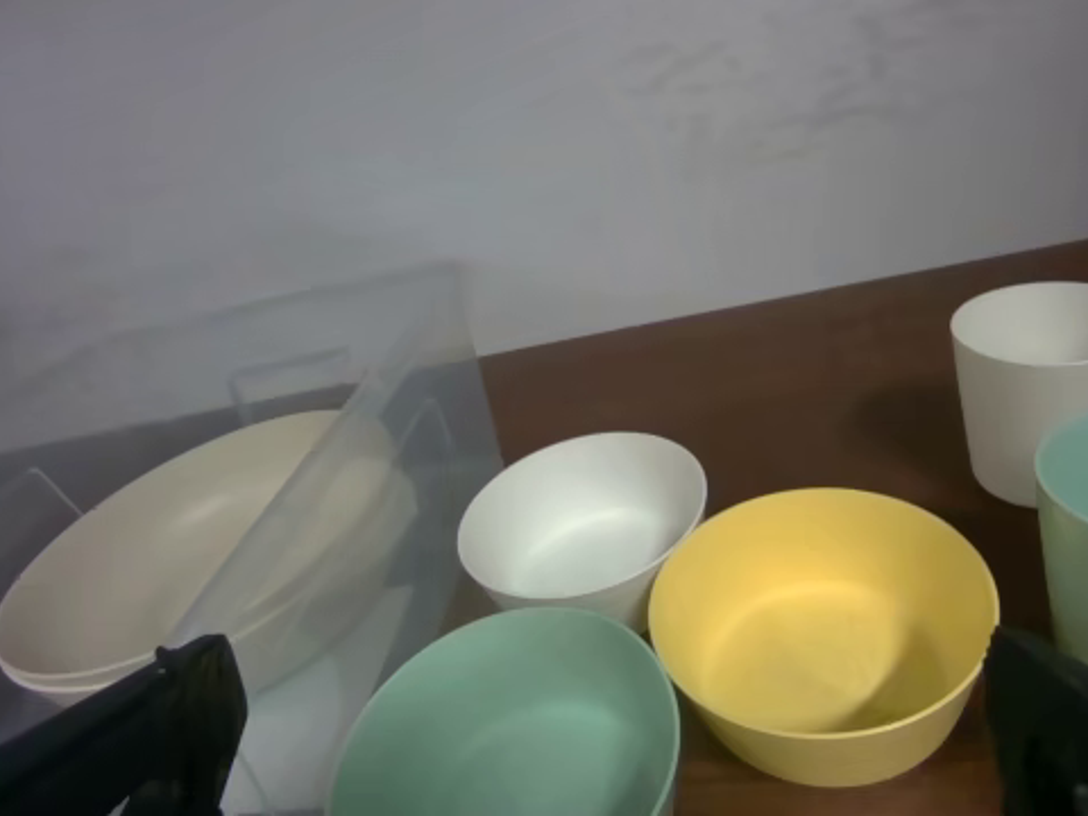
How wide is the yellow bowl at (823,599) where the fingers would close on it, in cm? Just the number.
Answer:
11.7
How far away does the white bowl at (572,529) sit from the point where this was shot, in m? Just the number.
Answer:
0.400
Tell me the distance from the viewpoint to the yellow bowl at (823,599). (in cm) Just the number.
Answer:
31.6
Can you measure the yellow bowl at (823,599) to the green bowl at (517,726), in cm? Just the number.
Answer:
13.9
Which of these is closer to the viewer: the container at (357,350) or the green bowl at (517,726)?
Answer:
green bowl
